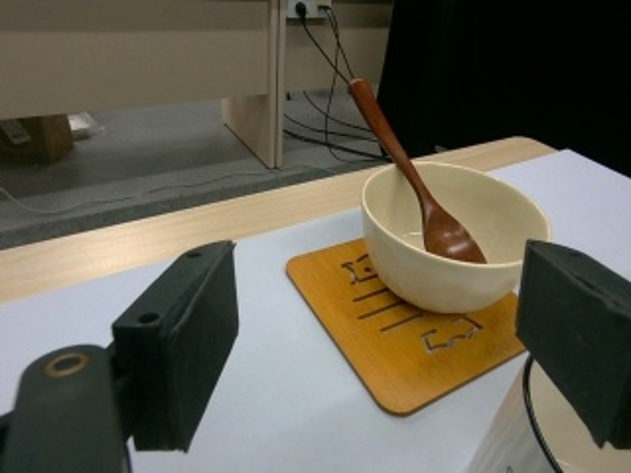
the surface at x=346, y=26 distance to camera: 63.9 inches
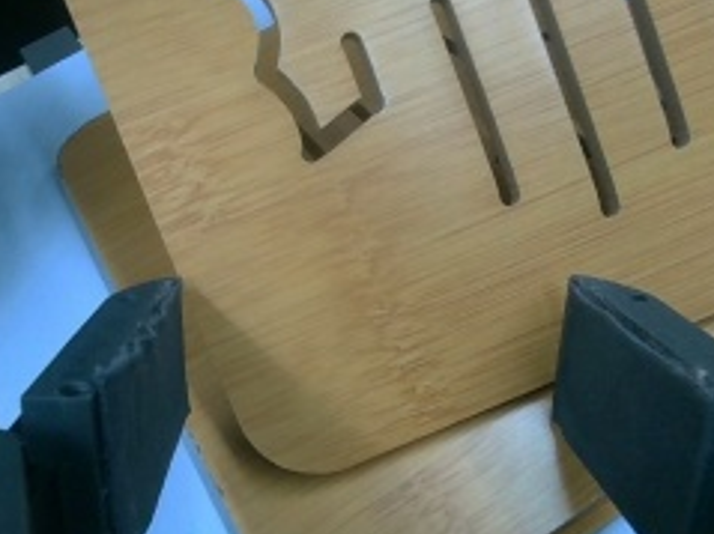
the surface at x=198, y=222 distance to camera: 4.3 inches
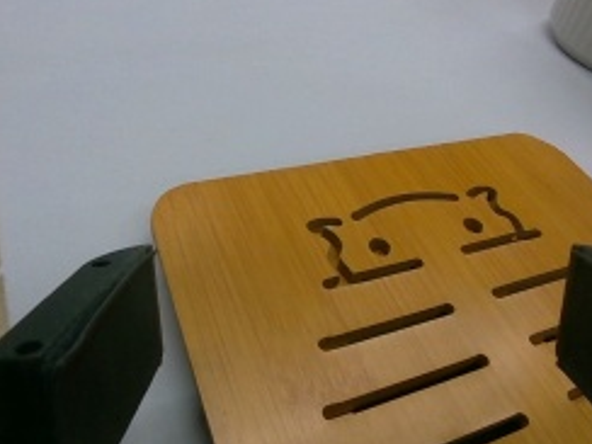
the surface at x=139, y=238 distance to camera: 5.9 inches
